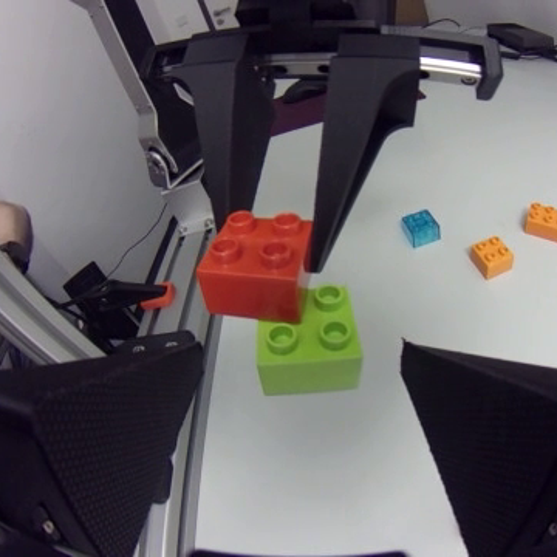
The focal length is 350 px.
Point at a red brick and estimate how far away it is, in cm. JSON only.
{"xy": [256, 263], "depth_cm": 10.8}
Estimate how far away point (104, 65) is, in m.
1.166
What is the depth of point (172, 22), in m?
2.167
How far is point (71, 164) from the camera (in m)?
1.069
